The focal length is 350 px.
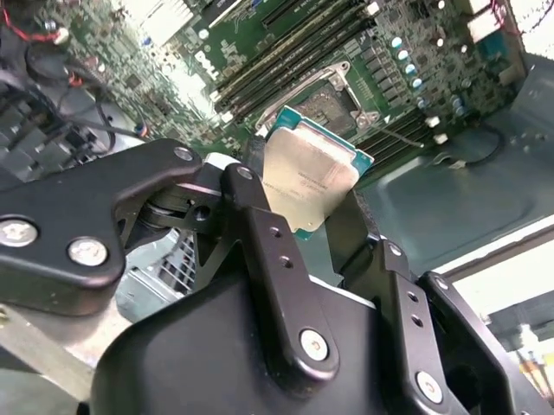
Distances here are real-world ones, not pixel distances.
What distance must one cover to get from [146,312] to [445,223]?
11.79 inches

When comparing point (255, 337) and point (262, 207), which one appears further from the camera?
point (262, 207)

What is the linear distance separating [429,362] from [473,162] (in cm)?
27.0

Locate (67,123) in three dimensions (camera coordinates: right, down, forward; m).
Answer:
(-0.174, -0.069, 0.284)

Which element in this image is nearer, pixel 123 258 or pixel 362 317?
pixel 123 258

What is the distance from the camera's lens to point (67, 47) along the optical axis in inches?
11.64

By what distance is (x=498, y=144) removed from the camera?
0.289 m

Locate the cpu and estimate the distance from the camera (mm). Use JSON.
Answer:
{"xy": [311, 172], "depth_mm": 145}

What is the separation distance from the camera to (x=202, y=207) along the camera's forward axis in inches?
4.20

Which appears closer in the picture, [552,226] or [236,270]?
[236,270]

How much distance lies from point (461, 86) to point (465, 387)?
0.294 meters

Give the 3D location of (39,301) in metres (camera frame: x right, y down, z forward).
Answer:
(-0.040, 0.016, 0.057)

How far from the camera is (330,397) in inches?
2.44

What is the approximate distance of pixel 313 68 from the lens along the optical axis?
0.302 metres

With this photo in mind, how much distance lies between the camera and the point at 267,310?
0.218ft

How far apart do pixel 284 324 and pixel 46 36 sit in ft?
1.090

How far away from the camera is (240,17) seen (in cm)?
28.2

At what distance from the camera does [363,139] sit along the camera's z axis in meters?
0.338
